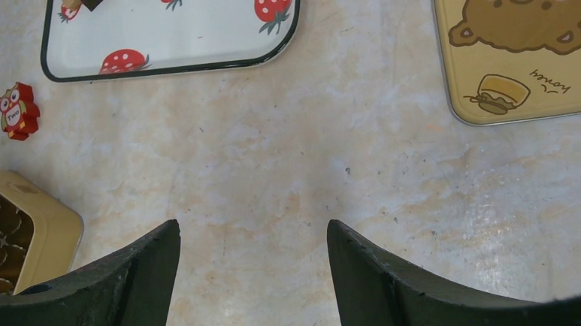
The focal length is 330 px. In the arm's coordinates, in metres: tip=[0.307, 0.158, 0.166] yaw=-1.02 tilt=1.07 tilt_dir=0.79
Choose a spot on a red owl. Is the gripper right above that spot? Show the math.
Red owl: pixel (19, 110)
Spot straight below the gripper: (324, 230)
Offset right in the picture ≈ -0.400 m
Offset up in the picture ≈ 0.159 m
Picture right, in the arm's axes = (cos(yaw), sin(yaw)) = (cos(-1.02), sin(-1.02)) = (0.523, -0.852)
Picture up, in the arm's axes = (-sin(yaw), cos(yaw)) = (0.852, 0.523)
Move = offset right × picture right + offset up × picture up = -0.400 × (0.523, -0.852) + 0.159 × (0.852, 0.523) = (-0.074, 0.424) m
Target = tip + move = (0.307, 0.158) + (-0.074, 0.424) = (0.233, 0.582) m
Distance to move = √((-0.074)² + 0.424²) = 0.430 m
Lined up (within 0.02 m)? 0.430 ≥ 0.02, so no
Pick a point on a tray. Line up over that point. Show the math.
Tray: pixel (139, 37)
Spot straight below the gripper: (324, 230)
Offset right in the picture ≈ -0.210 m
Offset up in the picture ≈ 0.225 m
Picture right, in the arm's axes = (cos(yaw), sin(yaw)) = (cos(-1.02), sin(-1.02)) = (0.523, -0.852)
Picture up, in the arm's axes = (-sin(yaw), cos(yaw)) = (0.852, 0.523)
Move = offset right × picture right + offset up × picture up = -0.210 × (0.523, -0.852) + 0.225 × (0.852, 0.523) = (0.082, 0.297) m
Target = tip + move = (0.307, 0.158) + (0.082, 0.297) = (0.389, 0.455) m
Distance to move = √(0.082² + 0.297²) = 0.308 m
Already lined up (within 0.02 m)? 0.308 ≥ 0.02, so no
